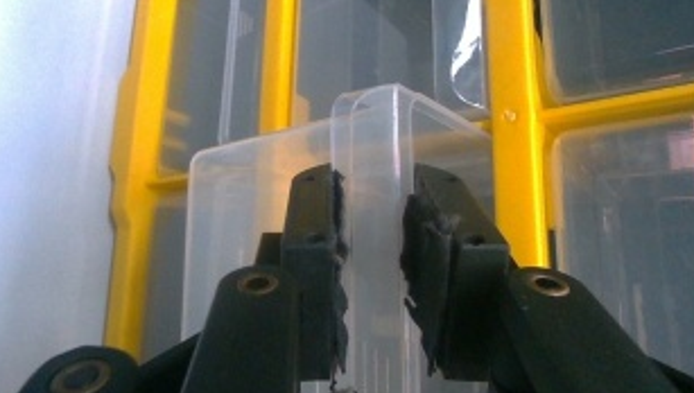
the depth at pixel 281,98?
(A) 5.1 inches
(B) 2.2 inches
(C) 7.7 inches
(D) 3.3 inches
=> C
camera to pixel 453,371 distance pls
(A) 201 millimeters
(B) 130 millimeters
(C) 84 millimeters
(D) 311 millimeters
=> C
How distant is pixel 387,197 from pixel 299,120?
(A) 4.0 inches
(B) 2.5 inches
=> A
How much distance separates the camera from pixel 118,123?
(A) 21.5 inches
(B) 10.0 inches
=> B
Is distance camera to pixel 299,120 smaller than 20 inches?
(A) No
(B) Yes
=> B
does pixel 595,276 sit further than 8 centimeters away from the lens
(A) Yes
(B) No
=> A
